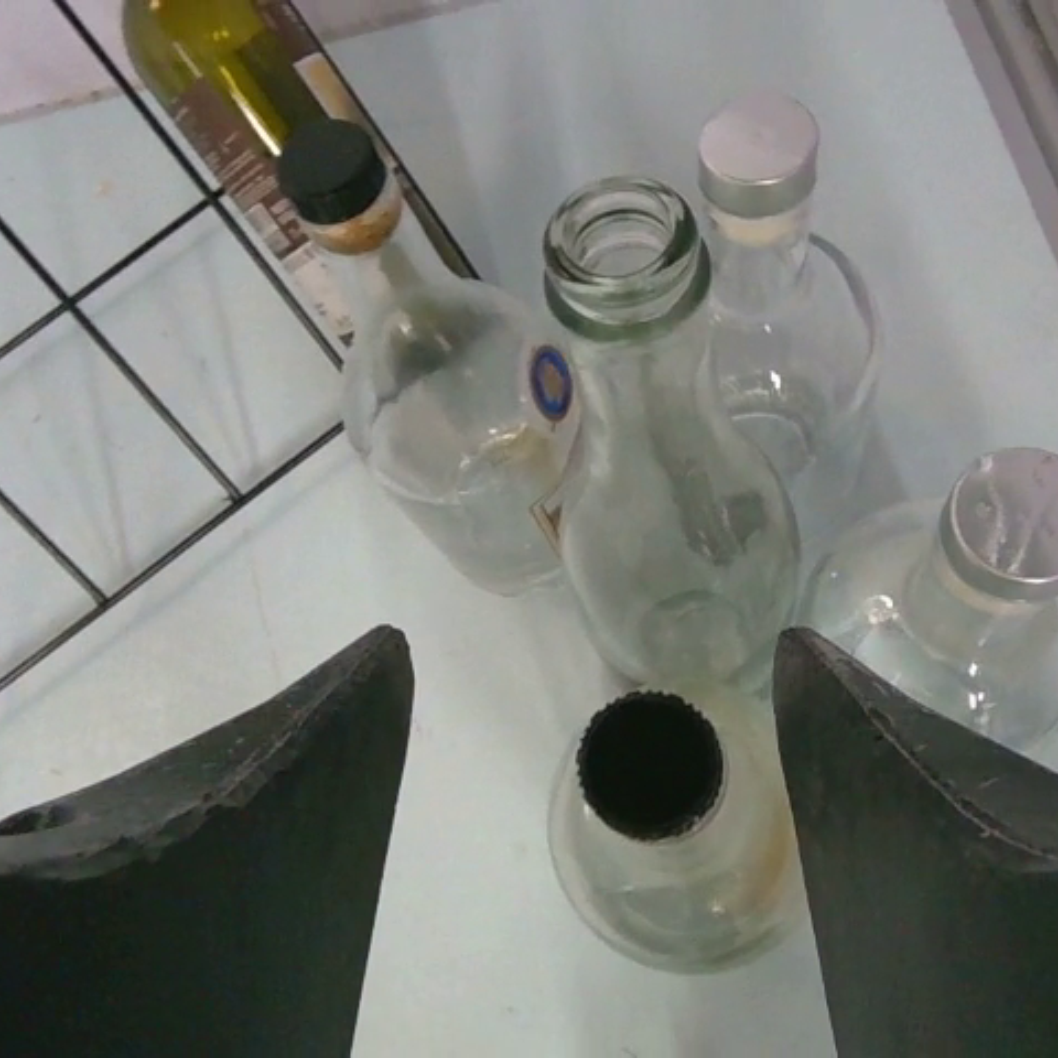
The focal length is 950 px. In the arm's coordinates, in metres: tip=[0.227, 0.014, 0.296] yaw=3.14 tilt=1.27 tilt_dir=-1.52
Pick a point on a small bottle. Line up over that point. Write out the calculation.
Small bottle: at (671, 814)
Where the gripper would land: (623, 698)
Error right in the image ≈ 0.008 m
Error up in the image ≈ -0.022 m
Image right, in the arm's axes = (cos(yaw), sin(yaw)) = (cos(3.14), sin(3.14)) = (-1.000, 0.002)
Image up, in the arm's axes = (-sin(yaw), cos(yaw)) = (-0.002, -1.000)
Move = error right × image right + error up × image up = 0.008 × (-1.000, 0.002) + (-0.022) × (-0.002, -1.000) = (-0.008, 0.022) m
Target = tip + move = (0.227, 0.014) + (-0.008, 0.022) = (0.219, 0.036) m
Distance to move = √((-0.008)² + 0.022²) = 0.023 m
Lined up to begin with (within 0.02 m)? 0.023 ≥ 0.02, so no
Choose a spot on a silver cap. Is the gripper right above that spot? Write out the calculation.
Silver cap: at (761, 131)
Where the gripper would land: (623, 698)
Error right in the image ≈ 0.038 m
Error up in the image ≈ 0.159 m
Image right, in the arm's axes = (cos(yaw), sin(yaw)) = (cos(3.14), sin(3.14)) = (-1.000, 0.002)
Image up, in the arm's axes = (-sin(yaw), cos(yaw)) = (-0.002, -1.000)
Move = error right × image right + error up × image up = 0.038 × (-1.000, 0.002) + 0.159 × (-0.002, -1.000) = (-0.038, -0.159) m
Target = tip + move = (0.227, 0.014) + (-0.038, -0.159) = (0.189, -0.145) m
Distance to move = √((-0.038)² + (-0.159)²) = 0.163 m
Lined up (within 0.02 m)? 0.163 ≥ 0.02, so no
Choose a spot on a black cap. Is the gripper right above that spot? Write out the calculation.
Black cap: at (333, 175)
Where the gripper would land: (623, 698)
Error right in the image ≈ -0.074 m
Error up in the image ≈ 0.141 m
Image right, in the arm's axes = (cos(yaw), sin(yaw)) = (cos(3.14), sin(3.14)) = (-1.000, 0.002)
Image up, in the arm's axes = (-sin(yaw), cos(yaw)) = (-0.002, -1.000)
Move = error right × image right + error up × image up = -0.074 × (-1.000, 0.002) + 0.141 × (-0.002, -1.000) = (0.074, -0.141) m
Target = tip + move = (0.227, 0.014) + (0.074, -0.141) = (0.301, -0.127) m
Distance to move = √(0.074² + (-0.141)²) = 0.159 m
Lined up (within 0.02 m)? 0.159 ≥ 0.02, so no
